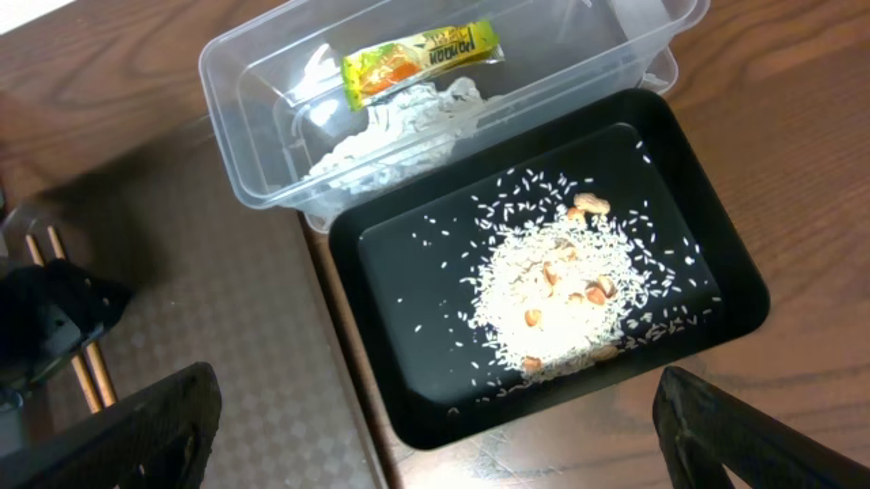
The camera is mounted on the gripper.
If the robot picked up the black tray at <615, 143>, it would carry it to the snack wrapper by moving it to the left in the frame.
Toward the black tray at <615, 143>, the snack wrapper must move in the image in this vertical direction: down.
